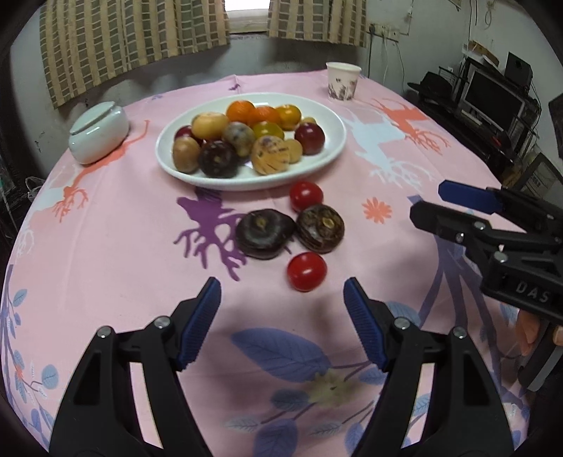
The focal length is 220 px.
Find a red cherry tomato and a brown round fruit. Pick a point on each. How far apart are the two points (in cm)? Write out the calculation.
Red cherry tomato: pixel (308, 267), depth ≈ 15.3 cm
Brown round fruit: pixel (186, 149), depth ≈ 20.8 cm
Gap across the image ≈ 16.4 cm
Depth gap = 20.8 - 15.3 = 5.5 cm
Distance = √(gap across the image² + depth gap²) = √(16.4² + 5.5²) = 17.3 cm
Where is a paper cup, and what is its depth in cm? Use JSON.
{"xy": [343, 75], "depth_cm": 33.5}
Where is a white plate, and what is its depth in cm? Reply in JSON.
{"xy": [247, 180], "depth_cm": 18.5}
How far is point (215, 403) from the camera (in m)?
0.106
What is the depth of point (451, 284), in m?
0.158
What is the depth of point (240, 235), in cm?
16.9
